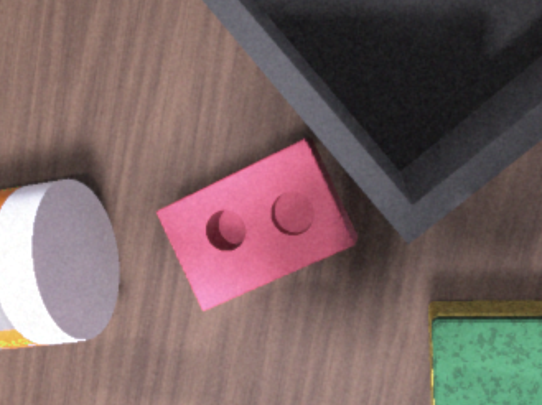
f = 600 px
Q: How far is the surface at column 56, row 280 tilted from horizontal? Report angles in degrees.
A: 90 degrees
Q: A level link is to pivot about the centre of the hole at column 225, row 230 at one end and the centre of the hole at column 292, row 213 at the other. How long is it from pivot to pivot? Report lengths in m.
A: 0.03 meters
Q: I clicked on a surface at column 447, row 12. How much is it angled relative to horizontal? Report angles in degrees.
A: 0 degrees
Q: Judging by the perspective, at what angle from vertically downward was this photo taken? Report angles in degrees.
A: 12 degrees
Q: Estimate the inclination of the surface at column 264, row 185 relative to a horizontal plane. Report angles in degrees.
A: 0 degrees
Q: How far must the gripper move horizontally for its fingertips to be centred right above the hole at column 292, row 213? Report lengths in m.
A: 0.05 meters
